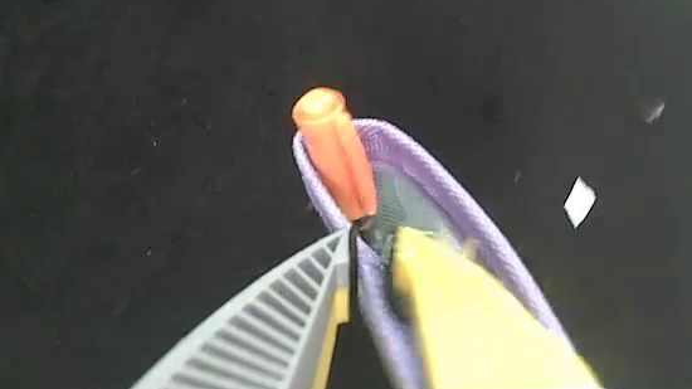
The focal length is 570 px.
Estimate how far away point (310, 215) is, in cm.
30.4
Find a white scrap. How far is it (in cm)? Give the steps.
Pixel: (580, 202)
Edges: (569, 218), (588, 185)
Apparent size = √((588 - 569)² + (218 - 185)²) = 38 px
Actual size ≈ 2.8 cm
Depth = focal length × actual size / apparent size = 570 × 2.8 / 38 = 42.0 cm
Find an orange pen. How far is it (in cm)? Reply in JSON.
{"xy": [342, 164], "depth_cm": 15.9}
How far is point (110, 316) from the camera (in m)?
0.26
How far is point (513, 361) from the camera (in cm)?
8.8
